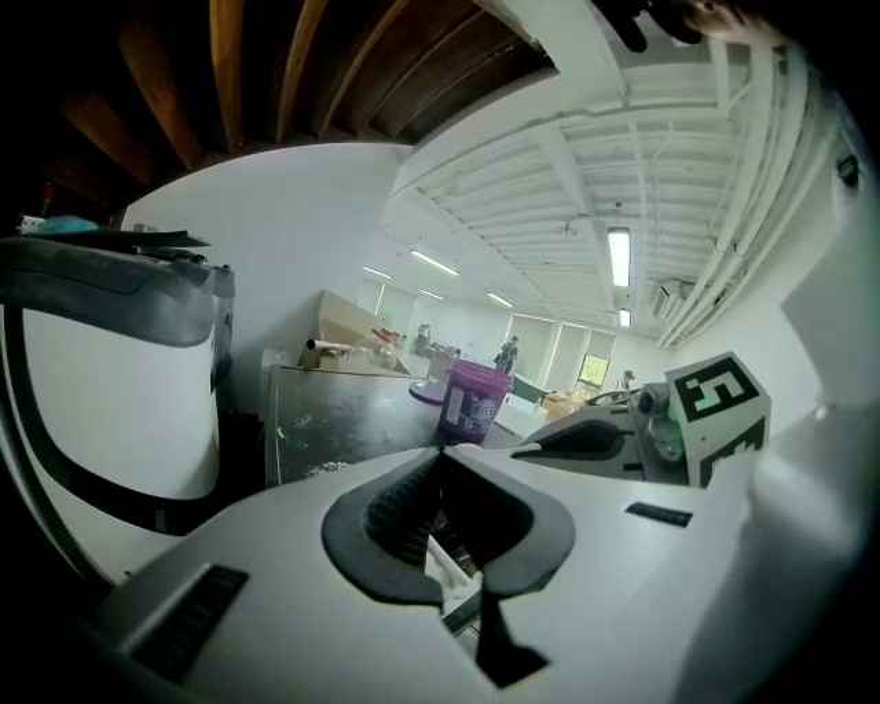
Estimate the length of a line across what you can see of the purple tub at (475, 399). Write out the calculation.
True size ≈ 13.1 cm
Opposite edges: (444, 397), (498, 411)
Apparent size = √((498 − 444)² + (411 − 397)²) = 56 px
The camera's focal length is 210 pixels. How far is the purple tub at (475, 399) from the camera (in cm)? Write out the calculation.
Depth = focal length × true size ÷ apparent size = 210 × 13.1 ÷ 56 = 49.1 cm
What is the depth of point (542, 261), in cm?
305.3
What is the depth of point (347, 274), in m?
1.44
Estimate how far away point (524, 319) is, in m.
4.84
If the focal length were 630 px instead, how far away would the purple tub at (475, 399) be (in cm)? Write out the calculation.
Depth = focal length × true size ÷ apparent size = 630 × 13.1 ÷ 56 = 147.4 cm
